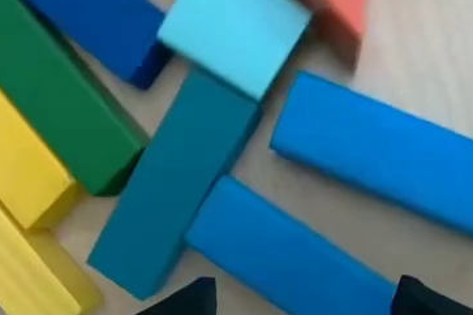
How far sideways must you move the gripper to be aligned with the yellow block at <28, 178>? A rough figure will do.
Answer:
left by 4 in
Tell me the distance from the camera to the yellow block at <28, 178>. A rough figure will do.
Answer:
approximately 5 in
